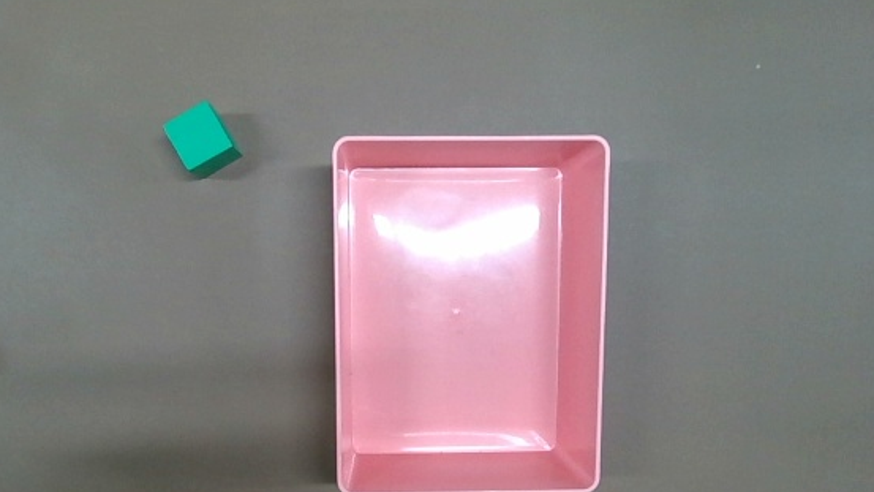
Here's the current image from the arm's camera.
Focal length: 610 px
Operator: Tell me if the green cube would slide into a 3 inches opening without touching the sides. True or false?
Robot: true
Operator: The pink bin at 470,238 to the green cube at 199,135, how far? A rough figure will do.
Robot: 11 inches
Operator: The green cube is how far from the camera? A rough figure will do.
Robot: 23 inches or so.
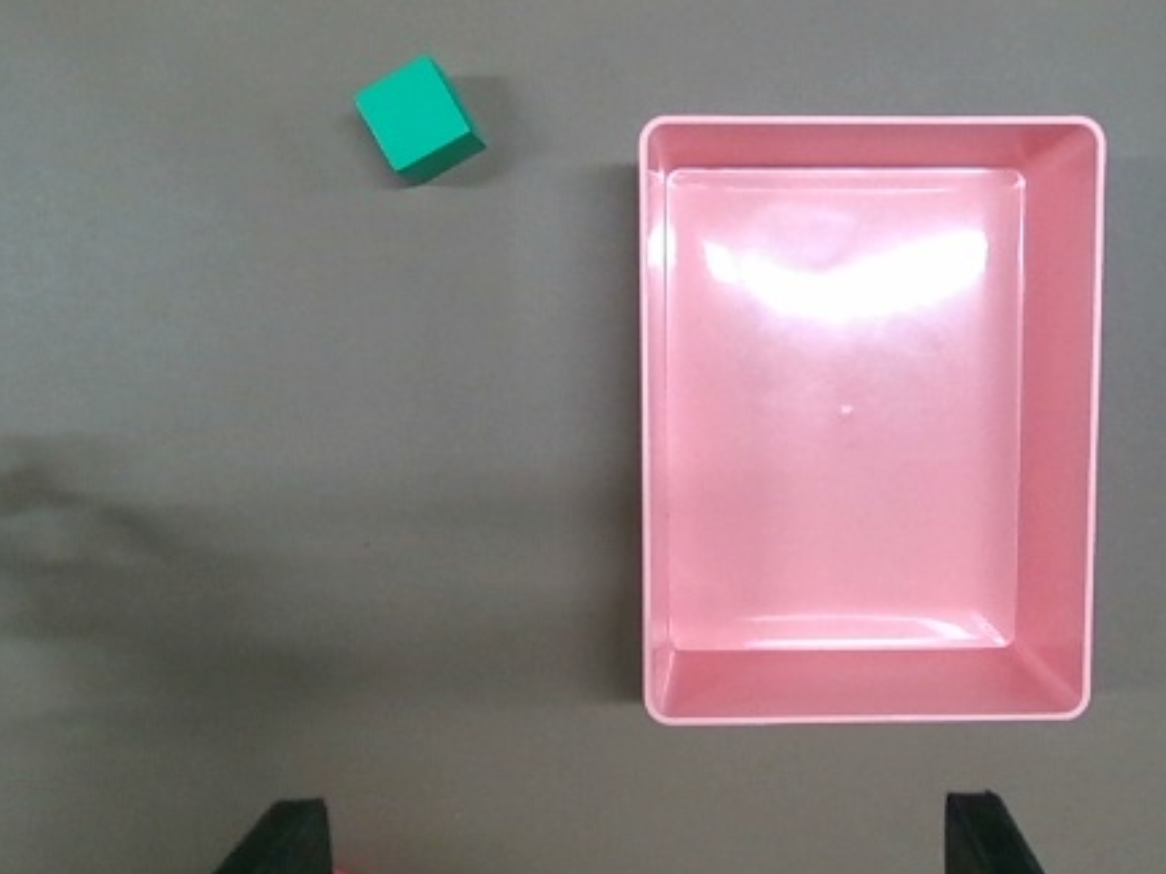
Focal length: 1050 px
Operator: The green cube at 417,117 to the pink bin at 873,289, how far? A rough figure will do.
Robot: 11 inches
Operator: The pink bin is how far from the camera? A rough figure will do.
Robot: 25 inches or so.
